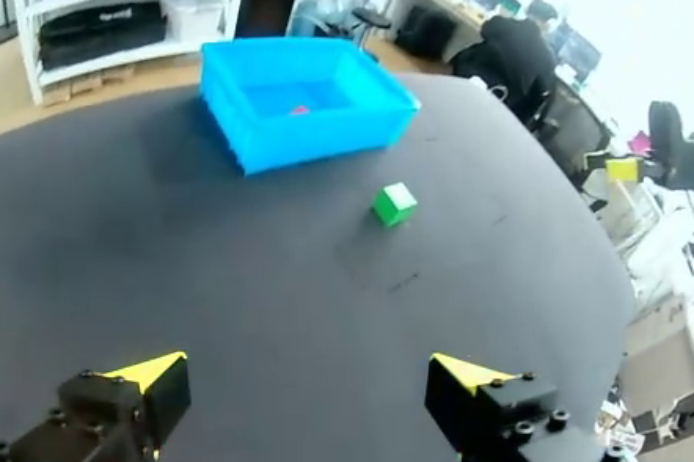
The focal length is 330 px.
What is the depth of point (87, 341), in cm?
19.9
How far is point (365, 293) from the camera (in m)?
0.289
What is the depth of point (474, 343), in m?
0.289
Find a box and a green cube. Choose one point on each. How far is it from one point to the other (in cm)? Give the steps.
Box: pixel (324, 135), depth ≈ 33.3 cm
Green cube: pixel (394, 201), depth ≈ 32.3 cm
Difference in the image plane ≈ 9.9 cm
Depth difference = 33.3 − 32.3 = 1.0 cm
Distance = √(difference in the image plane² + depth difference²) = √(9.9² + 1.0²) = 10.0 cm
